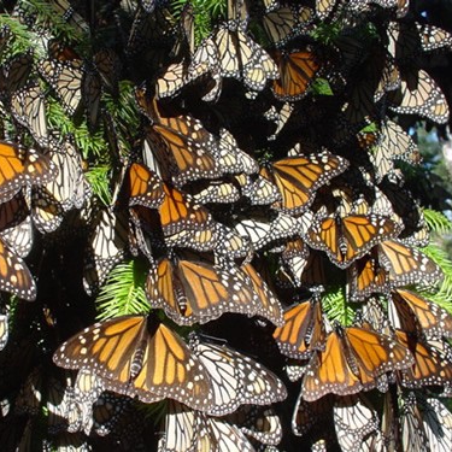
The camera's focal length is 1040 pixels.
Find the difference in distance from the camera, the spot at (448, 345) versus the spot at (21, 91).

The spot at (448, 345) is more remote from the camera than the spot at (21, 91) by 11.2 cm.

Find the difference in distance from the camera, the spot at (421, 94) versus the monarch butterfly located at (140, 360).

The spot at (421, 94) is more remote from the camera than the monarch butterfly located at (140, 360) by 11.3 cm.

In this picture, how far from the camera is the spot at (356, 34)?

Measured from the camera, the spot at (356, 34) is 68.8 cm away.

